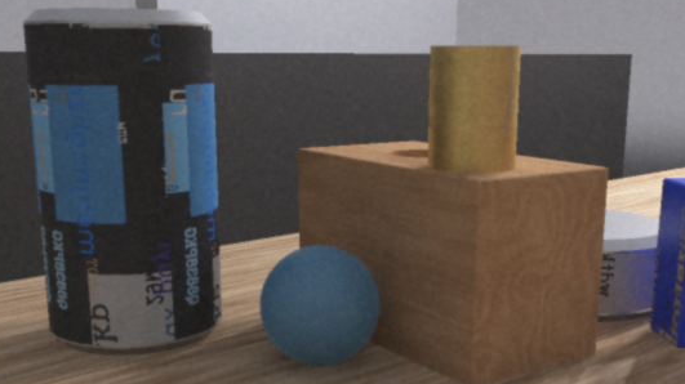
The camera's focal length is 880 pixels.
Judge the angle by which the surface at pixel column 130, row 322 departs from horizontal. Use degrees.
90
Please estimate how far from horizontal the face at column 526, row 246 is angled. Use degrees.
90
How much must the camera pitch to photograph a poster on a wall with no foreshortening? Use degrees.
9
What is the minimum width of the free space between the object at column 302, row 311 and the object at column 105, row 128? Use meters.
0.03
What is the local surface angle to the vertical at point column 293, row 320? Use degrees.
1
